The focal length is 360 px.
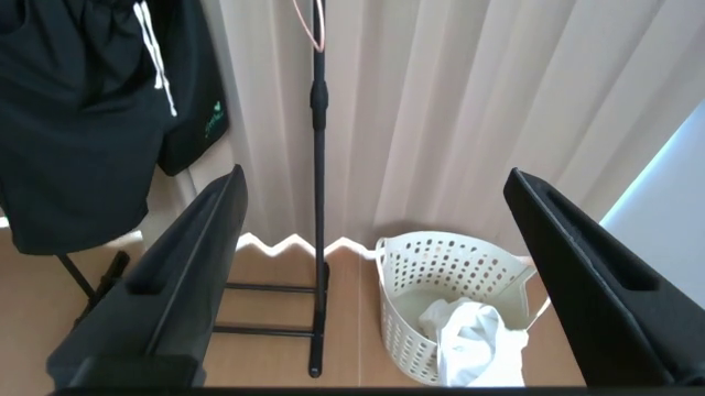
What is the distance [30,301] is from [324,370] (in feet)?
3.335

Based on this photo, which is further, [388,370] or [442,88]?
[388,370]

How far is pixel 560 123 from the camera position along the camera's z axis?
1.011 m

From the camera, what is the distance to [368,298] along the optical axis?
1301 millimetres

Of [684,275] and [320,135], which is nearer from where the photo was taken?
[320,135]

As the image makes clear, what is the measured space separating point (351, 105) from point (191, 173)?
1.750ft

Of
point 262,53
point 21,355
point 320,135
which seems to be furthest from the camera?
point 21,355

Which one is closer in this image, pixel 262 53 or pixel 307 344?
pixel 262 53

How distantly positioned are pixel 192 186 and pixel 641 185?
4.641ft

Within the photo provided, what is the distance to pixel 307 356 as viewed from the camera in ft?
3.720

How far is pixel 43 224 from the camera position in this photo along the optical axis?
58.3 cm

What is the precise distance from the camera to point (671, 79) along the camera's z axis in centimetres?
90.4

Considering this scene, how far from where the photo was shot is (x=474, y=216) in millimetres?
1299

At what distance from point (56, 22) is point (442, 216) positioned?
3.703ft

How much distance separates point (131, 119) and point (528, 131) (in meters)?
0.984

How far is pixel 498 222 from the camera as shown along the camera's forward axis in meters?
1.322

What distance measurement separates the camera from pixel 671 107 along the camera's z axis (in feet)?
3.141

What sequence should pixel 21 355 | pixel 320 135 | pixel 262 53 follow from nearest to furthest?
pixel 320 135, pixel 262 53, pixel 21 355

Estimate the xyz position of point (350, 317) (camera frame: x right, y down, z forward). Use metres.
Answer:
(0.000, 0.411, 1.241)

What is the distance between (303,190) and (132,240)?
723mm

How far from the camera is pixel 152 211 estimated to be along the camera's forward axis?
1.237 metres

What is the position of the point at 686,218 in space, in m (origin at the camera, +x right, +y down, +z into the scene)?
(0.910, 0.055, 0.968)

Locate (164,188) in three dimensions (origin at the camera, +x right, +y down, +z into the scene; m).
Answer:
(-0.621, -0.032, 1.197)
